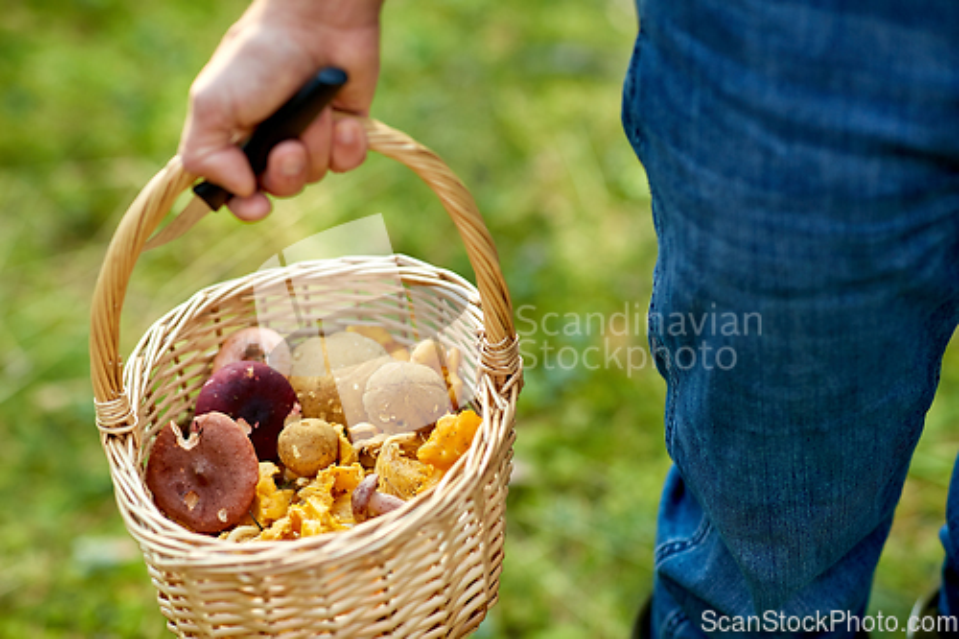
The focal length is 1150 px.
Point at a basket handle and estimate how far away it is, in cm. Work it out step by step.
Pixel: (183, 181)
Edge pixels: (94, 296), (490, 238)
Span in the image = √((490 - 94)² + (296 - 238)²) = 400 px
Physical span ≈ 22.6 cm
Depth = focal length · physical span / span in the image = 1150 · 22.6 / 400 = 65.0 cm
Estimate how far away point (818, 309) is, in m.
0.570
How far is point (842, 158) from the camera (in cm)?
53.9
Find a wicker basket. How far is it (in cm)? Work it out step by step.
Pixel: (363, 559)
Edge pixels: (175, 160), (378, 636)
Span in the image = √((378 - 175)² + (636 - 160)²) = 517 px
Physical span ≈ 29.1 cm
Depth = focal length · physical span / span in the image = 1150 · 29.1 / 517 = 64.7 cm
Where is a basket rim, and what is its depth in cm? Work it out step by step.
Pixel: (319, 545)
Edge pixels: (119, 496), (518, 377)
Span in the image = √((518 - 119)² + (496 - 377)²) = 416 px
Physical span ≈ 22.8 cm
Depth = focal length · physical span / span in the image = 1150 · 22.8 / 416 = 63.0 cm
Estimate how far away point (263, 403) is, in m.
0.749
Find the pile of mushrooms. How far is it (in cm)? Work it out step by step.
Pixel: (307, 434)
Edge pixels: (146, 480), (461, 388)
Span in the image = √((461 - 146)² + (480 - 388)²) = 328 px
Physical span ≈ 21.2 cm
Depth = focal length · physical span / span in the image = 1150 · 21.2 / 328 = 74.3 cm
